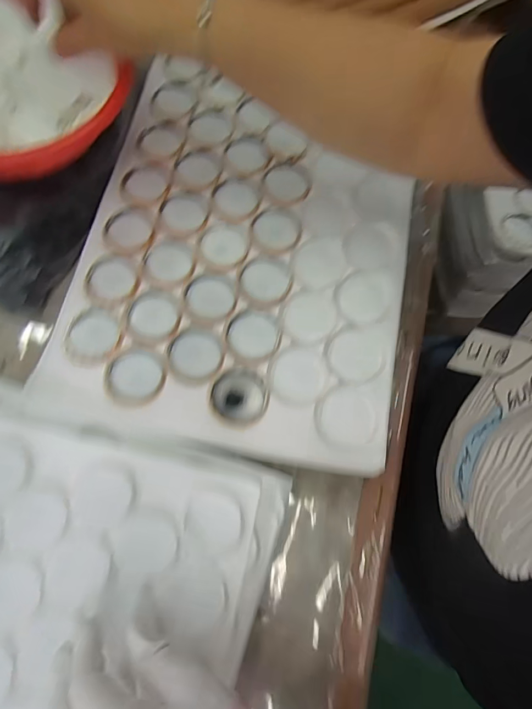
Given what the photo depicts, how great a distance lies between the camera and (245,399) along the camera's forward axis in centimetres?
34.9

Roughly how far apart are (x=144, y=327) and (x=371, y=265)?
22.3 centimetres

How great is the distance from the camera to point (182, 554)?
0.32 meters

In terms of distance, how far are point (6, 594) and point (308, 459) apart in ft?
0.85

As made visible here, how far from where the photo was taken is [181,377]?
13.81 inches

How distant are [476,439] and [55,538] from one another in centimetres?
32.8

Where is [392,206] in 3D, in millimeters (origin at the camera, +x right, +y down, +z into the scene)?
(124, -145, 393)

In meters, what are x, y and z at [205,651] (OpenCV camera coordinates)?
(-0.044, 0.220, 0.296)

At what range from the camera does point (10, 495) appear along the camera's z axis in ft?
1.10

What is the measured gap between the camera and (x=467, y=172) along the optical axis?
28.8 cm

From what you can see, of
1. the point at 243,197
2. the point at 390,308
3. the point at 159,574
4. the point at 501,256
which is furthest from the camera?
the point at 501,256

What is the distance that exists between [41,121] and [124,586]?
39.5 cm

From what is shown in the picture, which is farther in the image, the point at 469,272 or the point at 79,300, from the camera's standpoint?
the point at 469,272

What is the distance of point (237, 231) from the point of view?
1.301 feet

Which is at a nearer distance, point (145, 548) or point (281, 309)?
point (145, 548)

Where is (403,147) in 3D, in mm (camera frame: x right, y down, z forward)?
(102, -153, 296)

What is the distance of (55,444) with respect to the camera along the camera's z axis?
0.35 m

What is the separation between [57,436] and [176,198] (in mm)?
254

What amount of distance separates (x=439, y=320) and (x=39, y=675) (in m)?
0.65

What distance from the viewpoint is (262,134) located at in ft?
1.42

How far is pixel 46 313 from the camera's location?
1.325ft

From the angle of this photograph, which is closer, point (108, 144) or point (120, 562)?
point (120, 562)

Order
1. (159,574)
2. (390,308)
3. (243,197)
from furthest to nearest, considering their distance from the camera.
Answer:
(243,197) → (390,308) → (159,574)
